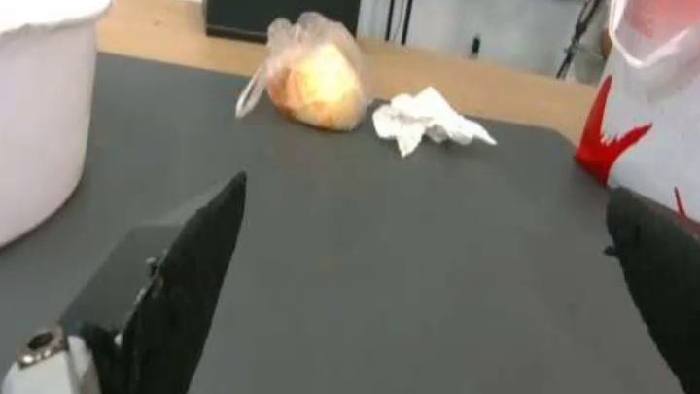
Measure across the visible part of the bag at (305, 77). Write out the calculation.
Real span ≈ 10.7 cm
Edge pixels: (300, 120), (314, 12)
Span in the image = √((314 − 300)² + (120 − 12)²) = 109 px
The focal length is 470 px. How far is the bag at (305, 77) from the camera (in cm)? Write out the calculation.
Depth = focal length × real span / span in the image = 470 × 10.7 / 109 = 46.1 cm
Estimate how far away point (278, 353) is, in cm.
23.6
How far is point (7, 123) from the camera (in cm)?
20.6
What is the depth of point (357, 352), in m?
0.247
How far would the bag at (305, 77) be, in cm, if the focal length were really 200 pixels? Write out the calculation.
Depth = focal length × real span / span in the image = 200 × 10.7 / 109 = 19.6 cm
